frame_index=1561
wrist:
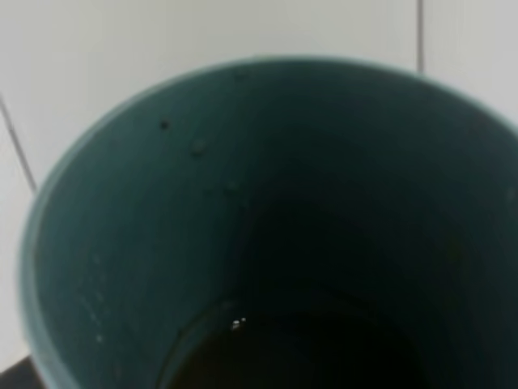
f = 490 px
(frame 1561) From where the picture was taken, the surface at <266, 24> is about 41.9 centimetres away.
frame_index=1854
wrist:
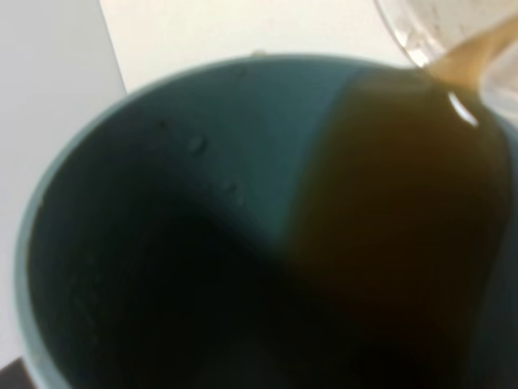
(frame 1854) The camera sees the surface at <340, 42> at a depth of 21.8 centimetres.
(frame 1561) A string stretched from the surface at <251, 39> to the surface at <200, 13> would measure 4.7 centimetres.
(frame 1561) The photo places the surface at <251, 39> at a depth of 42.2 centimetres.
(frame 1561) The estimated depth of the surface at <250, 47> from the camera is 42.4 centimetres.
